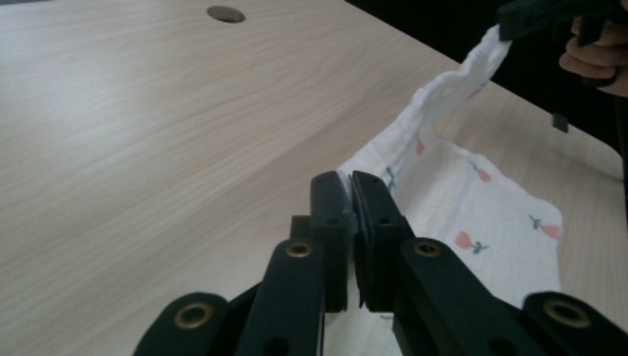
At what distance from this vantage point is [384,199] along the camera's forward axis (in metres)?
0.091

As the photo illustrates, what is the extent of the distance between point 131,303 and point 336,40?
15.95 inches

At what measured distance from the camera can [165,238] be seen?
198 mm

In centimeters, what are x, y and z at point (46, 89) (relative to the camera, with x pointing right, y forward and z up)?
(-21.4, 25.5, 7.1)

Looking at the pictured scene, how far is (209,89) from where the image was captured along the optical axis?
12.05 inches

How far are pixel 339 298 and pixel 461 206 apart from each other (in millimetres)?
241

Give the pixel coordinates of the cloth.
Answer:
[476,215]

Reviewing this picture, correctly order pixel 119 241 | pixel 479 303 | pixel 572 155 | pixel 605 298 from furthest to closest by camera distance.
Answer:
pixel 572 155, pixel 605 298, pixel 119 241, pixel 479 303

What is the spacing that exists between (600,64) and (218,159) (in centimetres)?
34.5

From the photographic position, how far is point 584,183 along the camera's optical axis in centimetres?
36.3

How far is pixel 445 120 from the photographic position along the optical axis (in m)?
0.380

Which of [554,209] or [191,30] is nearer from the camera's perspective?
[554,209]

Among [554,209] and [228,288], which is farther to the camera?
[554,209]

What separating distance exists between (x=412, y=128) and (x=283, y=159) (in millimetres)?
116

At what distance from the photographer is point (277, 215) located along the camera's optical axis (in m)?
0.230

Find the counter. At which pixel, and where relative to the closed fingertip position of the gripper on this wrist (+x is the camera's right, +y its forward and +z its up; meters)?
(150,134), offset (-0.138, 0.138, 0.042)

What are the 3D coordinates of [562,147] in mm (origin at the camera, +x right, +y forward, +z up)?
(316, 407, 39)

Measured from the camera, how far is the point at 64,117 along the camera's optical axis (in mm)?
241

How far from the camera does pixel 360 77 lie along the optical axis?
0.397m
